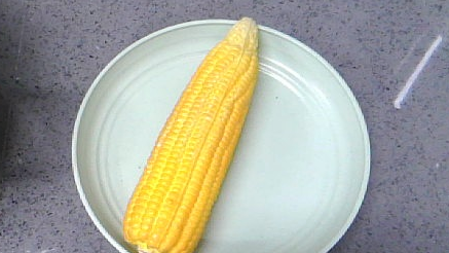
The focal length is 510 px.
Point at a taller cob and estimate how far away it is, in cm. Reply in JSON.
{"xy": [176, 192], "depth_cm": 30.6}
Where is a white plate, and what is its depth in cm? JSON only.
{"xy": [295, 186], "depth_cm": 34.9}
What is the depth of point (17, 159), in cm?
38.1
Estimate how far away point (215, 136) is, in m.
0.317
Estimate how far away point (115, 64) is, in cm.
37.0
